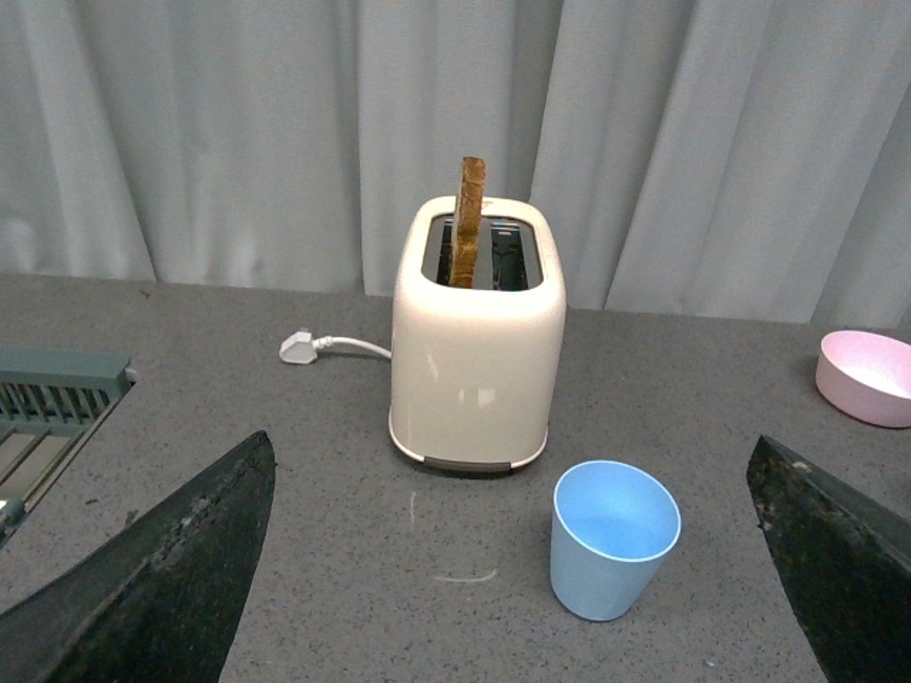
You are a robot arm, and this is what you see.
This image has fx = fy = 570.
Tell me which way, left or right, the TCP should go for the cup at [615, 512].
right
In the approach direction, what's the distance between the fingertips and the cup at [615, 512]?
approx. 20.7 cm
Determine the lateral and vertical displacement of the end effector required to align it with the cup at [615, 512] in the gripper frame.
right: 10.2 cm, down: 23.0 cm
